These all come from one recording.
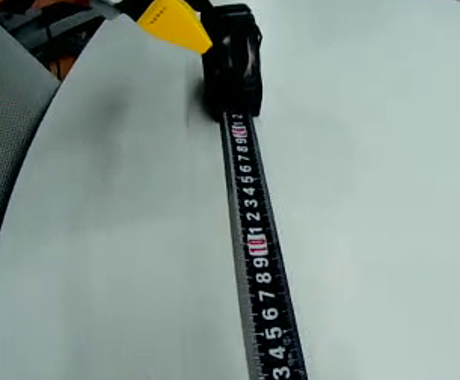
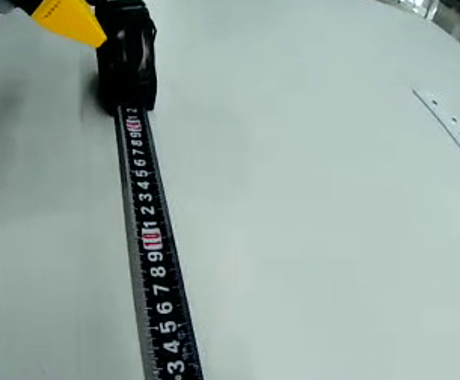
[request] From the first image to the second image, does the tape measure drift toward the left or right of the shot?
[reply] left
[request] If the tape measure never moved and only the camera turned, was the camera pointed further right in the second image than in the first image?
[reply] yes
